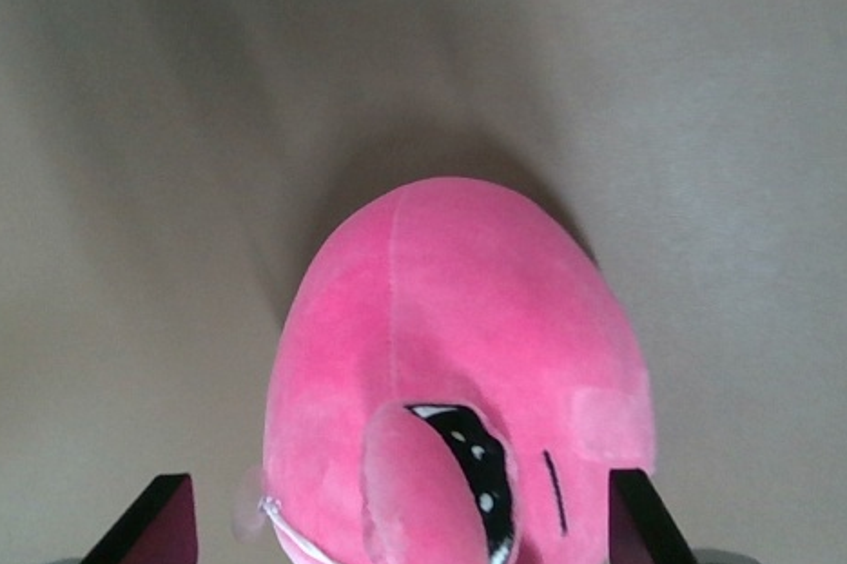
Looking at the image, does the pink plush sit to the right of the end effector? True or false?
true
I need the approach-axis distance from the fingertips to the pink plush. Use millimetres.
58 millimeters
